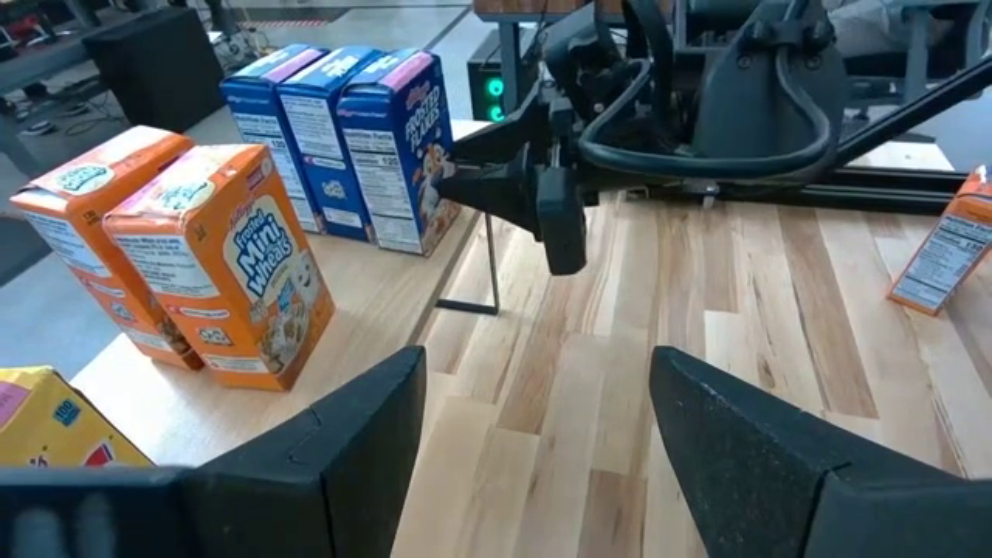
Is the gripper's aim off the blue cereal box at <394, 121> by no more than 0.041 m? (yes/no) no
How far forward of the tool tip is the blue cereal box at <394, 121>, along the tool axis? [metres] Roughly 0.22 m.
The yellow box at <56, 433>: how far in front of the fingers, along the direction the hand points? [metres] 0.03 m from the fingertips.
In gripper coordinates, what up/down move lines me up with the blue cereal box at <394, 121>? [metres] Shift 0.04 m up.
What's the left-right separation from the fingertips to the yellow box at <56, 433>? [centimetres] 15 cm left, more or less.
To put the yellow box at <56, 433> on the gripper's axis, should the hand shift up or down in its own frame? Move down.
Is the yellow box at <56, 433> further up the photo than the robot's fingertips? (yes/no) No.
